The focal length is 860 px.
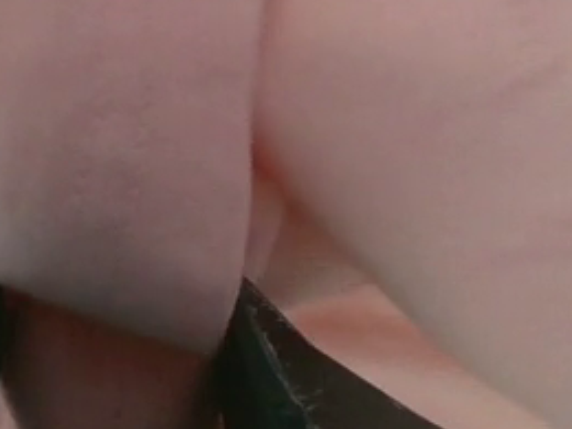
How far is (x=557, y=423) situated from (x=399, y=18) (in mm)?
91

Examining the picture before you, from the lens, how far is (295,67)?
0.15 meters

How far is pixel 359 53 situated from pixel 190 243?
43 millimetres

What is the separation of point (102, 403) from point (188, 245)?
1.22 inches

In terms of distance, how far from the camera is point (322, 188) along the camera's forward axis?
0.516 ft

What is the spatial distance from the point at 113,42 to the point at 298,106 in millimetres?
35

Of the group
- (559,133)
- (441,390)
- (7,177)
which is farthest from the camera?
(441,390)

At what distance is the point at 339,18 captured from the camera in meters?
0.14

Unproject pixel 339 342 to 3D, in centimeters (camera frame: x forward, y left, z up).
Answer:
(17.7, -1.0, -2.5)

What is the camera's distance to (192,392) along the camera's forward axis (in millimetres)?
146

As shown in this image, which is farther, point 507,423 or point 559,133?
point 507,423

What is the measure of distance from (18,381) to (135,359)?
21 mm

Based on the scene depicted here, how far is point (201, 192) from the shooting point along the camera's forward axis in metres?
0.14

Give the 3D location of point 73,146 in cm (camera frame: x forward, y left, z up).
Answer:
(13.4, 3.4, 1.1)

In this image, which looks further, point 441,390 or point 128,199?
point 441,390

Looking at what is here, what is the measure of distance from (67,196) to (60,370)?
3.0 cm

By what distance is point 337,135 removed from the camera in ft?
0.50

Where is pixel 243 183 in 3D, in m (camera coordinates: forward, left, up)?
(0.142, 0.007, 0.005)

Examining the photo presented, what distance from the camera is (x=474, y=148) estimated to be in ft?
0.51

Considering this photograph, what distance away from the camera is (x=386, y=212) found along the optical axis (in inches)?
6.27

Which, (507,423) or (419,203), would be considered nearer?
(419,203)

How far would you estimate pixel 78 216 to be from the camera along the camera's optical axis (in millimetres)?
136

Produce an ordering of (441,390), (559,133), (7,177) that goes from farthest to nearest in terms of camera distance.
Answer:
(441,390) → (559,133) → (7,177)
